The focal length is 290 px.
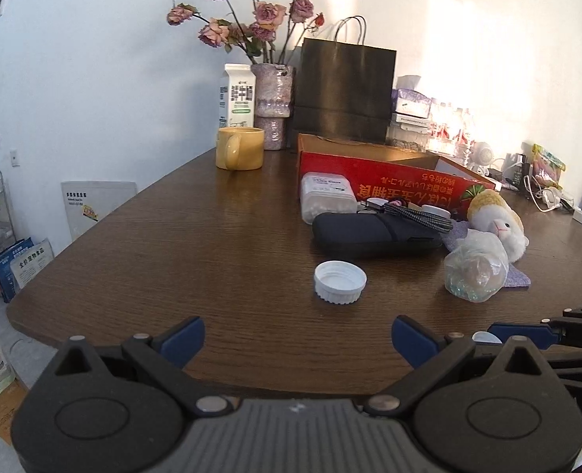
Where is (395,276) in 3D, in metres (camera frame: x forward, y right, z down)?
(0.259, 0.096, 0.036)

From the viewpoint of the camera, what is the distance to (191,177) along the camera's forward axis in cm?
49.5

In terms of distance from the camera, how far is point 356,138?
2.418 feet

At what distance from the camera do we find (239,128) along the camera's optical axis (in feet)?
1.92

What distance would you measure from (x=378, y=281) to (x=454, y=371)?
18.2 cm

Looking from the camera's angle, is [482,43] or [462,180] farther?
[482,43]

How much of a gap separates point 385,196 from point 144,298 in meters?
0.34

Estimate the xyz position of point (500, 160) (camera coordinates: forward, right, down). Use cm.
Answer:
(81.5, 73.0, -27.3)

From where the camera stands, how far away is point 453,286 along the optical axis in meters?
0.23

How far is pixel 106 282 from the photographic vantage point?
213mm

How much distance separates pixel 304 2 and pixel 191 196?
0.54 meters

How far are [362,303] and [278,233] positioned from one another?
0.432ft

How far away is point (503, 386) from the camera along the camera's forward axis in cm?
5.3

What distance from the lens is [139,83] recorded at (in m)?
0.80

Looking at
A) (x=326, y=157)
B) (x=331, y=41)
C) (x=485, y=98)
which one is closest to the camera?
(x=326, y=157)

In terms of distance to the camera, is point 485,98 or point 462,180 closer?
point 462,180

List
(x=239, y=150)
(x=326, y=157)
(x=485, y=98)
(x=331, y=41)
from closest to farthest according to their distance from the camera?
(x=326, y=157) → (x=239, y=150) → (x=331, y=41) → (x=485, y=98)

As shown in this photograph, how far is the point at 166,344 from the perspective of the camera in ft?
0.31

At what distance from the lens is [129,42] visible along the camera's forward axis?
72.9cm

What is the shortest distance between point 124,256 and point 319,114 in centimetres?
62.6

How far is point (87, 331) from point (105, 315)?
2.0 cm

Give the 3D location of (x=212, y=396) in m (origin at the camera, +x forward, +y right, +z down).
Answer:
(0.061, -0.019, 0.038)

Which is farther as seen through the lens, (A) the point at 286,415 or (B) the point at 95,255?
(B) the point at 95,255
